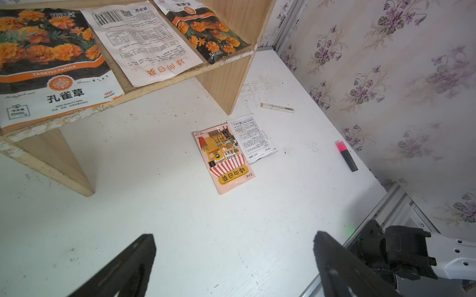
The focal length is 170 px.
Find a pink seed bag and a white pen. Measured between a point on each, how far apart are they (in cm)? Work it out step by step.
Pink seed bag: at (224, 156), depth ≈ 45.8 cm
White pen: at (278, 108), depth ≈ 60.1 cm
Gap in the image plane ≈ 24.2 cm
Depth gap = 60.1 - 45.8 = 14.3 cm
Distance = sqrt(gap in the image plane^2 + depth gap^2) = sqrt(24.2^2 + 14.3^2) = 28.1 cm
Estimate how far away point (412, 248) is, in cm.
33.5
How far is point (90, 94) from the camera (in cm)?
20.1
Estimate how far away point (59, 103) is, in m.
0.186
